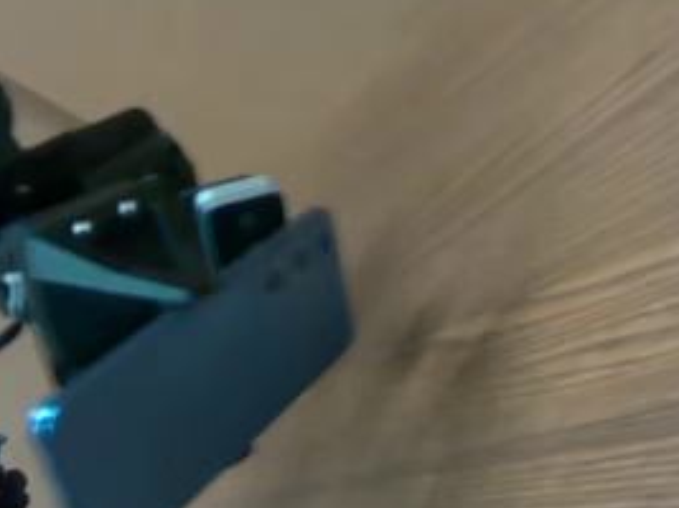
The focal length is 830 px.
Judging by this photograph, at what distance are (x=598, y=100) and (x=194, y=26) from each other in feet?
1.820

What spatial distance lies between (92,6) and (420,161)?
18.95 inches

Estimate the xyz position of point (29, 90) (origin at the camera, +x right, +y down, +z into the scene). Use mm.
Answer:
(-392, -209, 1059)

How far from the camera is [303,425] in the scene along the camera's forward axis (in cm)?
55.8

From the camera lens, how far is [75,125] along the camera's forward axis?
1.133 meters

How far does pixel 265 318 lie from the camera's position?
350mm

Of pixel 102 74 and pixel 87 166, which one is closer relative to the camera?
pixel 87 166

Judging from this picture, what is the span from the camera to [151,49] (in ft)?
3.014

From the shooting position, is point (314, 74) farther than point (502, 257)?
Yes

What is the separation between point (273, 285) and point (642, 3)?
255mm

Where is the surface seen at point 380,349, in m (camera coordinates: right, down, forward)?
(0.026, 0.057, 0.512)

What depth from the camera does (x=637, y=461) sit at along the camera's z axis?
298 mm

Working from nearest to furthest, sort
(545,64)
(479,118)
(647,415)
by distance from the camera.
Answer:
(647,415) → (545,64) → (479,118)

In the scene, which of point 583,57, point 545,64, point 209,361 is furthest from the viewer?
point 545,64

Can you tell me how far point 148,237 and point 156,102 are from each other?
27.66 inches

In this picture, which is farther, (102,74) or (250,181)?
(102,74)

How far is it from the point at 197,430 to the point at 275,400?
0.044m

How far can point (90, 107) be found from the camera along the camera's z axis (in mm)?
1056

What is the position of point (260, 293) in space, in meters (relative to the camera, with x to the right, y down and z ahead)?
(-0.032, 0.015, 0.344)

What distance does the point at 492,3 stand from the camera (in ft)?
1.995

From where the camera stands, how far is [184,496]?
329mm

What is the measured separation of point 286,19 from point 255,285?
0.537 meters

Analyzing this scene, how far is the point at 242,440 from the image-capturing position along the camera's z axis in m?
0.351
